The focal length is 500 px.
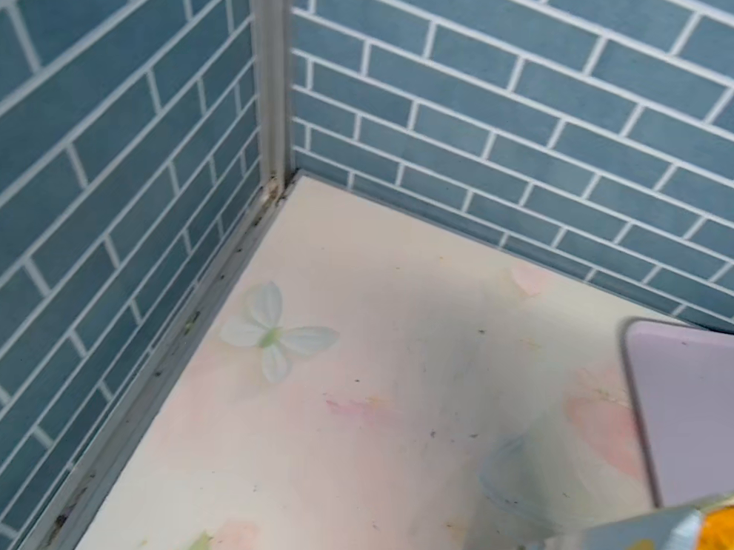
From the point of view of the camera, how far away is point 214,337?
1.727 ft

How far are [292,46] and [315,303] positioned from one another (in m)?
0.258

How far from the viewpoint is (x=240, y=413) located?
480 millimetres

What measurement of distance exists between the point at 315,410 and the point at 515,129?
0.345 m

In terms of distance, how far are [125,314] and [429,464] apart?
1.024 feet

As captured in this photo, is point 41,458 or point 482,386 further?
point 482,386

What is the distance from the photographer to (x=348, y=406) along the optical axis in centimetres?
49.5

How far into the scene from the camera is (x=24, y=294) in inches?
14.23

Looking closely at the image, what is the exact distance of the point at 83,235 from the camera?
39.9 centimetres

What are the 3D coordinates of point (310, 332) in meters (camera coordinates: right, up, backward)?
(-0.059, -0.062, -0.542)

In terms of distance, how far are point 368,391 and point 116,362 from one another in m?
0.239

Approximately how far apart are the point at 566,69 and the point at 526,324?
0.837ft

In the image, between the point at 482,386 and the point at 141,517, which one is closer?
the point at 141,517

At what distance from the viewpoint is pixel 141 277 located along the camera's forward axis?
0.487 m

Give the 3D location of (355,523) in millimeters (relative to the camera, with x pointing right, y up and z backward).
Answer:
(-9, -208, -430)

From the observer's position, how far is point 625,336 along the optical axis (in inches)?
22.85

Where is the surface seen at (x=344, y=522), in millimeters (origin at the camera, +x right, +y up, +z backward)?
(-18, -207, -429)

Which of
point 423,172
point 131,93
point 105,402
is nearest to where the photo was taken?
point 131,93

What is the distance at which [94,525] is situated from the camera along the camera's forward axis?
0.412 metres

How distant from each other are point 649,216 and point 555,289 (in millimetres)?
130

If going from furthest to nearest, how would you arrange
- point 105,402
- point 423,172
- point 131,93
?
point 423,172, point 105,402, point 131,93

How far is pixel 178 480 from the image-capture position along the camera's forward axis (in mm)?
439
